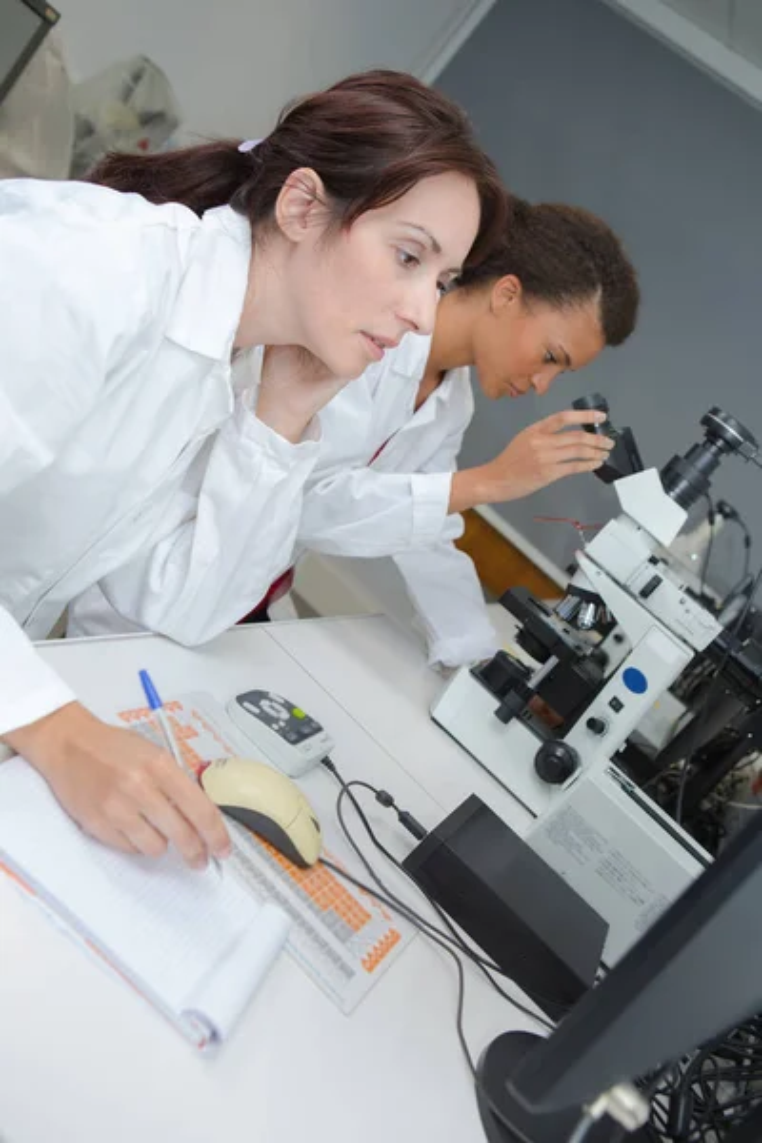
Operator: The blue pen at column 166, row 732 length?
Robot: 0.143 meters
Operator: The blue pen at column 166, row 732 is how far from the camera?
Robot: 0.749 meters
